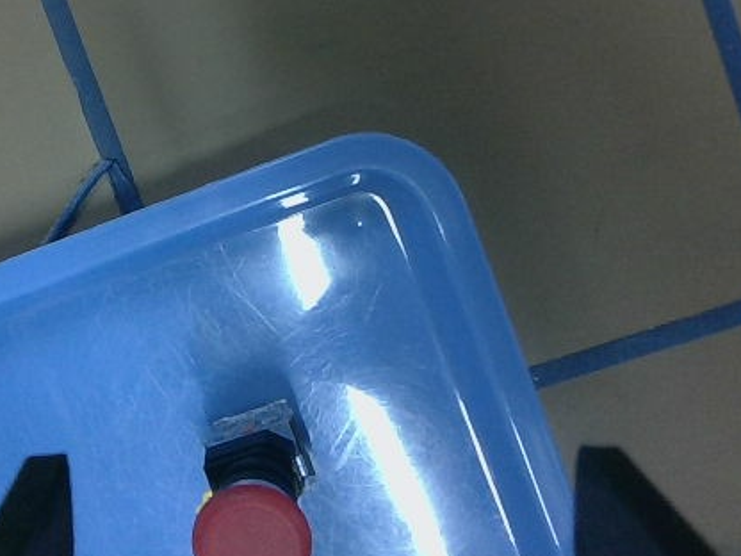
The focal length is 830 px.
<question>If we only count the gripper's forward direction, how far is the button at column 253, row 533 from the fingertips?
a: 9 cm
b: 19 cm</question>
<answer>a</answer>
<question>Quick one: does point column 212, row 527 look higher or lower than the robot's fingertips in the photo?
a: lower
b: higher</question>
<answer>a</answer>
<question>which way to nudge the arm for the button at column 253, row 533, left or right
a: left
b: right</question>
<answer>a</answer>
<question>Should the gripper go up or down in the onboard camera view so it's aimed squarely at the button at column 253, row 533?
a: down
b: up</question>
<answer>a</answer>
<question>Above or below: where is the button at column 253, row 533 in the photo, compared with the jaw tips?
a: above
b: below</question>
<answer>b</answer>
